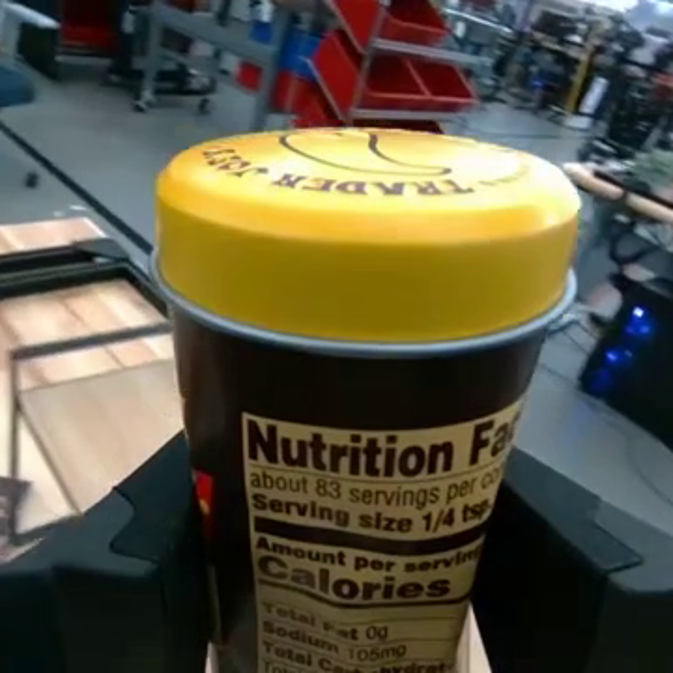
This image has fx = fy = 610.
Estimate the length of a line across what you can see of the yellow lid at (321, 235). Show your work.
Physical size ≈ 4.1 cm
Edges: (157, 235), (574, 235)
Size in pixels = 574 − 157 = 417 px
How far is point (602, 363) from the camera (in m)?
2.343
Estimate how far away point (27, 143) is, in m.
3.068
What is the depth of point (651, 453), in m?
2.150
